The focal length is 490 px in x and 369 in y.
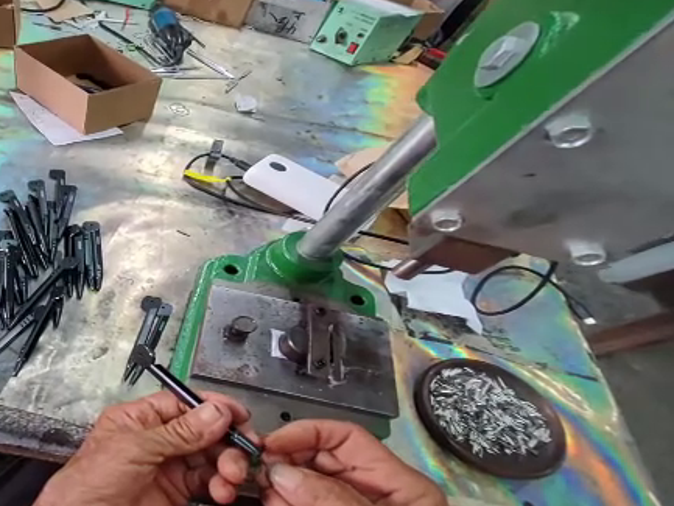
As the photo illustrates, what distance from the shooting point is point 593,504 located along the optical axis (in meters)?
0.481

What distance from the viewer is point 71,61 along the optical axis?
565 mm

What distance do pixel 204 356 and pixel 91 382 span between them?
0.094m

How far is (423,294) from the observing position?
0.534m

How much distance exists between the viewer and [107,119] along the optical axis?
0.537 metres

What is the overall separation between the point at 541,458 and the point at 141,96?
592mm

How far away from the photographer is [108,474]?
0.195 m

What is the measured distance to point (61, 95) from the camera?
0.486 metres

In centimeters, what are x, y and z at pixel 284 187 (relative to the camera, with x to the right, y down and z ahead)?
(-5.8, -9.8, 56.9)

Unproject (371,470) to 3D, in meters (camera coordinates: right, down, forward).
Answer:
(0.012, 0.129, 0.244)

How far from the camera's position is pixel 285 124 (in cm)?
70.0

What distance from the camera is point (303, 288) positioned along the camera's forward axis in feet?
1.505

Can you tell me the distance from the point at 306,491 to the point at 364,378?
0.600 feet

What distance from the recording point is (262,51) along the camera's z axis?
0.848 metres

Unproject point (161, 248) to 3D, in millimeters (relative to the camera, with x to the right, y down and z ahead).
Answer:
(-162, -6, 455)
